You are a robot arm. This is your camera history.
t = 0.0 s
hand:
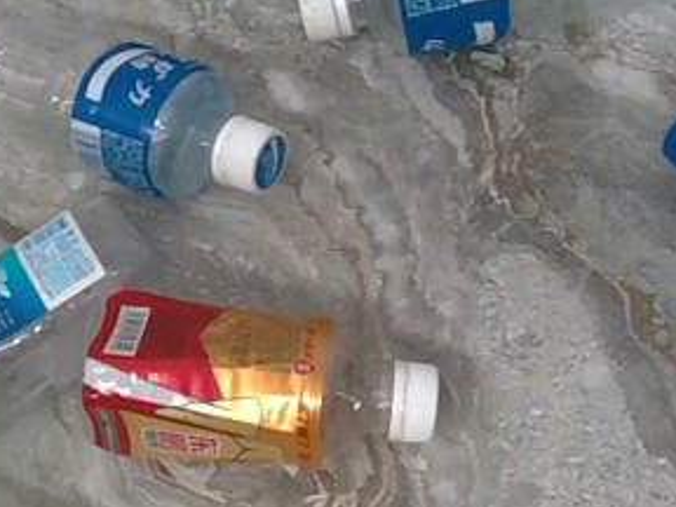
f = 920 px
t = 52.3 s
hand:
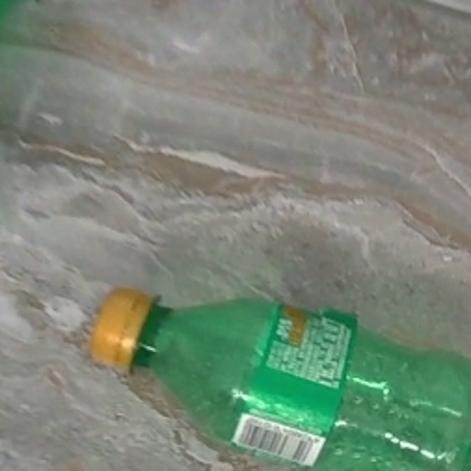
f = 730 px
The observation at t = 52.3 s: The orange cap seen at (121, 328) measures 17 mm across.
